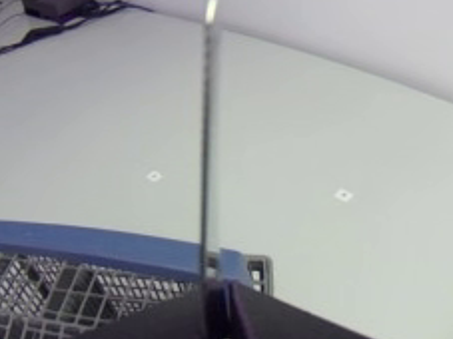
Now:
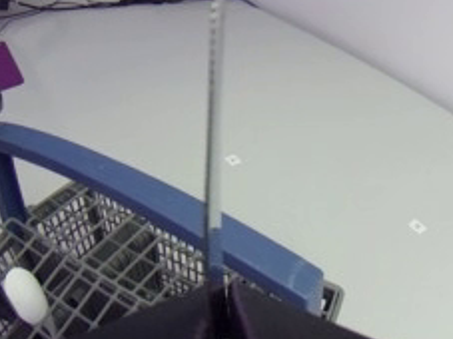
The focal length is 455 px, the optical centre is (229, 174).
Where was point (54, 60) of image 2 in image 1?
out of view
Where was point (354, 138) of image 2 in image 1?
[268, 122]
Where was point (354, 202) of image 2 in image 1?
[278, 186]
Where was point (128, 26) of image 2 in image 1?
[36, 64]
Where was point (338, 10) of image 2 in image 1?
out of view
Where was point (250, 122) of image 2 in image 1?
[165, 132]
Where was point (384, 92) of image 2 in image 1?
[290, 67]
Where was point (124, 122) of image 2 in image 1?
[49, 164]
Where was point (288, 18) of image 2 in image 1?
[186, 16]
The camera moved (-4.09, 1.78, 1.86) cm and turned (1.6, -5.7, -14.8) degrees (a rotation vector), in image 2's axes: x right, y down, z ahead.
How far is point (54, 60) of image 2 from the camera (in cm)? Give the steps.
In image 1: out of view, so can't triangulate
Depth by eye ~ 79.2 cm
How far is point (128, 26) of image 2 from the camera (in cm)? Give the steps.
In image 1: (36, 64)
Lens distortion: too large to triangulate
Depth by eye ~ 91.8 cm
